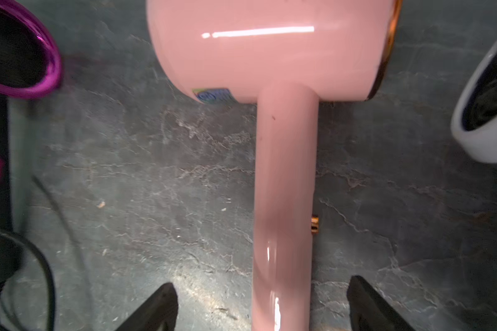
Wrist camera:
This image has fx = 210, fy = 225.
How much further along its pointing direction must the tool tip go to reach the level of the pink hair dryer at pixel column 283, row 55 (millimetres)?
Around 38 mm

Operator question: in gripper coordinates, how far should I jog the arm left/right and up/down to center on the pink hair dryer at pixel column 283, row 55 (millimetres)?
Right: 9 mm, up: 93 mm

